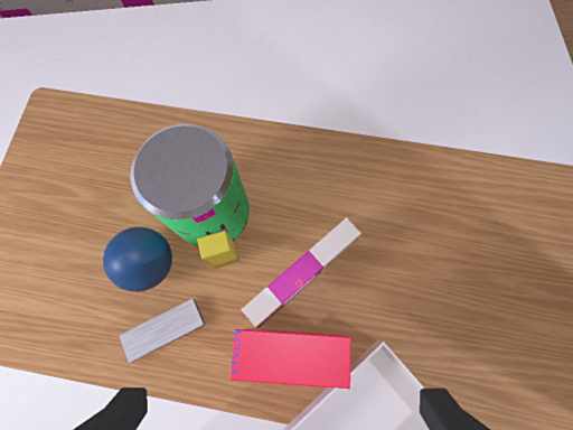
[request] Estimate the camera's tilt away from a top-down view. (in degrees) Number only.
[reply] 17
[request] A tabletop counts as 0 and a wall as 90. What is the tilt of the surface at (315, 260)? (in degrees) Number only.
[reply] 0
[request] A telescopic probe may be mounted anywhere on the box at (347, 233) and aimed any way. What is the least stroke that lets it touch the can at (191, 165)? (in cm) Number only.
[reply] 5.8
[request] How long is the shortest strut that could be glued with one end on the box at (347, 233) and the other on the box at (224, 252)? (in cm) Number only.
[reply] 3.9
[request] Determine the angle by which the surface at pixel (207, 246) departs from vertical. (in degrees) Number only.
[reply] 90
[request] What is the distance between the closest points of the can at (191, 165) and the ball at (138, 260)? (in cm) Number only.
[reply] 1.0
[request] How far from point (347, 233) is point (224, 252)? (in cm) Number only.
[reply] 10.5
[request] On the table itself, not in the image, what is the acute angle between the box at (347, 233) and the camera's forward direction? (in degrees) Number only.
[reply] 53
